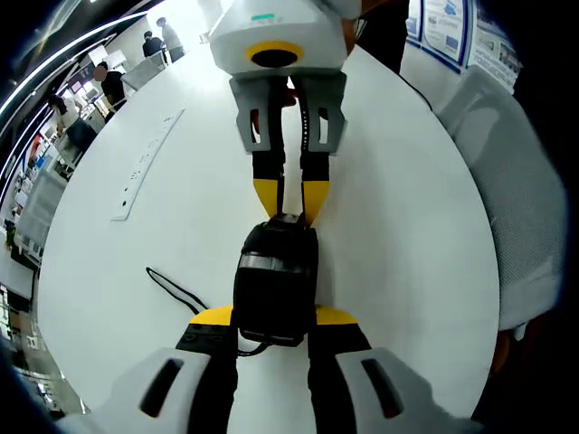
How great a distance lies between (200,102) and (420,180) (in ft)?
1.52

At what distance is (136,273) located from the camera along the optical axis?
186 mm

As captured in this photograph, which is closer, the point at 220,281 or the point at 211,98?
the point at 220,281

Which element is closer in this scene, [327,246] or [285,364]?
[285,364]

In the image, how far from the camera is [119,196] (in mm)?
255

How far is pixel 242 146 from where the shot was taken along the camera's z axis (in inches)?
10.07

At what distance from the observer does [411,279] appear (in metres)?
0.15

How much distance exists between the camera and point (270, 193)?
156mm

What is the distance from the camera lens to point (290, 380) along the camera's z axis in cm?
12.6

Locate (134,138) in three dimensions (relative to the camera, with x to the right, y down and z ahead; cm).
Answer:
(-37.6, -20.7, 34.5)

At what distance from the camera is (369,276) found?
161 mm

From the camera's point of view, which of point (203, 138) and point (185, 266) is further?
point (203, 138)

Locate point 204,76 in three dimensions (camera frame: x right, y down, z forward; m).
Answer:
(-0.262, -0.482, 0.466)

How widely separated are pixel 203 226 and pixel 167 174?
12.9 cm

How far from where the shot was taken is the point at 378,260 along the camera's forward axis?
16.6 centimetres

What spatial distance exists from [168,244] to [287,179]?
16.3 cm

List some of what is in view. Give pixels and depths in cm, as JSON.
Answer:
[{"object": "tape measure", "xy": [276, 281], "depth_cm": 8.7}]

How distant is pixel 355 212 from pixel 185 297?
0.20m
